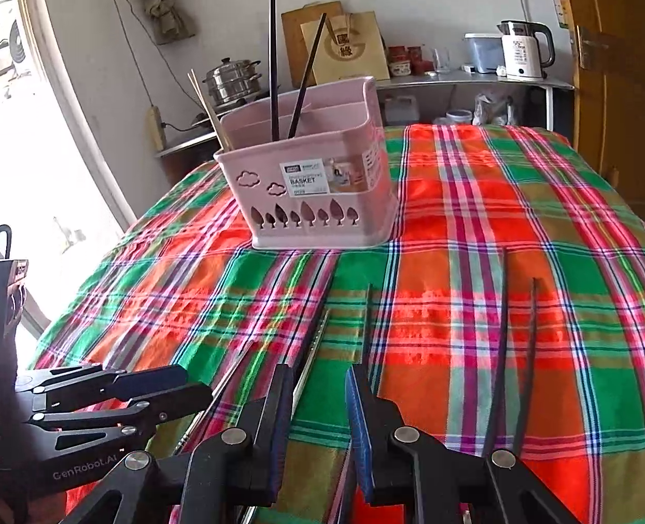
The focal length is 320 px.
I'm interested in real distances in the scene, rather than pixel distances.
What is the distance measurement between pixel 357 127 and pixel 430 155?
0.246m

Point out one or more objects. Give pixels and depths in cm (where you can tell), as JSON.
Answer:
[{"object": "kettle", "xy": [523, 51]}, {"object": "paper bag", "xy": [352, 48], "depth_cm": 110.1}]

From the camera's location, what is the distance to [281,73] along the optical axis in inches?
56.76

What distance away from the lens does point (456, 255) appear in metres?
0.243

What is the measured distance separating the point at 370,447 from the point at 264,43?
180.2 cm

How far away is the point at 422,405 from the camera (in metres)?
0.159

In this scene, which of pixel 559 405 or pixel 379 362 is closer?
pixel 559 405

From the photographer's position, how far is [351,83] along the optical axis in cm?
28.0

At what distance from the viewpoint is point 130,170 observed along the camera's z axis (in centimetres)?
125.0

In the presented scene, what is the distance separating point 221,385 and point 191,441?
0.153ft

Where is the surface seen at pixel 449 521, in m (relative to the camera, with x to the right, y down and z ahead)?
(0.025, 0.049, 0.043)

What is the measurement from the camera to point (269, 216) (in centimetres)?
31.2

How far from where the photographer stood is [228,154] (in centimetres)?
26.9

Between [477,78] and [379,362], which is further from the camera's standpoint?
[477,78]

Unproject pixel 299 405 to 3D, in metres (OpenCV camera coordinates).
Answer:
(-0.014, 0.086, 0.180)

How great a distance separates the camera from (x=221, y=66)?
1204 mm

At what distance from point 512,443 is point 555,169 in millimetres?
367

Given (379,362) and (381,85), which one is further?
(381,85)
